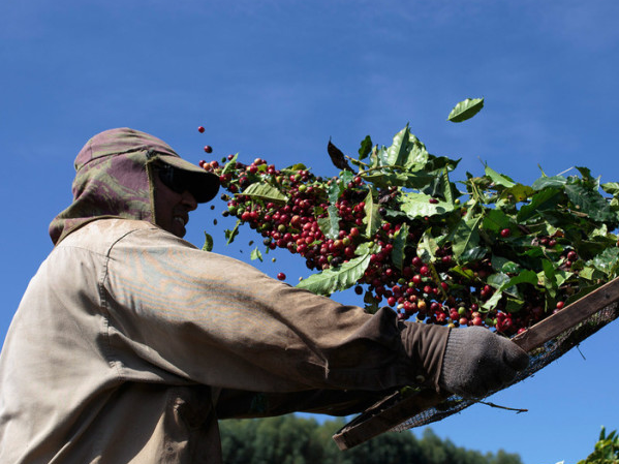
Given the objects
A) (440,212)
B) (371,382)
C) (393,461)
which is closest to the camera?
(371,382)

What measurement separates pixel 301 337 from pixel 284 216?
88 cm

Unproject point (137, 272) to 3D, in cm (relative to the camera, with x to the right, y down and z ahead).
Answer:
(-41, 10, 197)

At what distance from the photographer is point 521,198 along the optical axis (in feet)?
7.69

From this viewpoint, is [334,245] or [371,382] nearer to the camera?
[371,382]

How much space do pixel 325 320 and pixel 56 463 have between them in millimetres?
706

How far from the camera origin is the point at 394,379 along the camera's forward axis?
1856 mm

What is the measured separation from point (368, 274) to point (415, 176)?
0.32 m

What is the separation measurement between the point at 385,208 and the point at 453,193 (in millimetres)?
205

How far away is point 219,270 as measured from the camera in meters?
1.91

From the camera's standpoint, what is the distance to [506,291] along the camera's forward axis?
214 cm

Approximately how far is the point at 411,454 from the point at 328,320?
1479 inches

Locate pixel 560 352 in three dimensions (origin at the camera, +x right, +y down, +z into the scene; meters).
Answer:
(0.67, 0.32, 2.09)

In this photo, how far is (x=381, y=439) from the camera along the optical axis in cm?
3673

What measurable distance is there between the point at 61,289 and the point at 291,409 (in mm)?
749

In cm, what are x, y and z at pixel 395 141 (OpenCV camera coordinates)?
(27, -29, 252)

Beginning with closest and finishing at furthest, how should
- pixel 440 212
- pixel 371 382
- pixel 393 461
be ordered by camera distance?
pixel 371 382, pixel 440 212, pixel 393 461

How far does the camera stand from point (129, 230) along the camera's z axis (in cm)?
208

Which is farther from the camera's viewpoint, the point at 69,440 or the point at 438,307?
the point at 438,307

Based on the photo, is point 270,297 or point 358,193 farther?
point 358,193

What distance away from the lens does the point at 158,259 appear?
1970mm

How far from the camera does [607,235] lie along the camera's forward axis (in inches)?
87.0

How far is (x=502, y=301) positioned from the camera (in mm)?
2216
